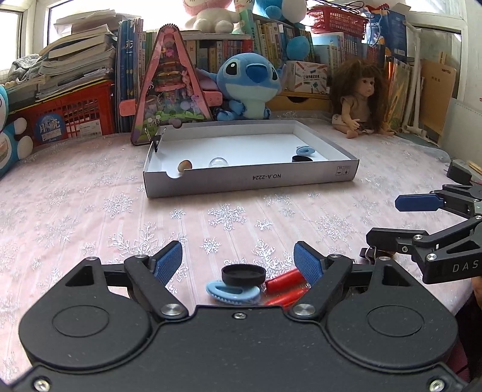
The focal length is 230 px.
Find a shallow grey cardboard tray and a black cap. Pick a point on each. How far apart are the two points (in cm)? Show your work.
Shallow grey cardboard tray: pixel (340, 166), depth ≈ 30.1 cm
Black cap: pixel (240, 275), depth ≈ 14.9 cm
Difference in the image plane ≈ 17.2 cm
Depth difference = 30.1 - 14.9 = 15.2 cm
Straight-line distance = √(difference in the image plane² + depth difference²) = √(17.2² + 15.2²) = 23.0 cm
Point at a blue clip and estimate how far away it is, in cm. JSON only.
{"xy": [305, 150], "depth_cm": 38.9}
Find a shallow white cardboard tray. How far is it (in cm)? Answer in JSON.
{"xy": [258, 151], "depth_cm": 40.0}
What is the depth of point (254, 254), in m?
0.194
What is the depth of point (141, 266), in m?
0.085
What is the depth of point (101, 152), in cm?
38.5
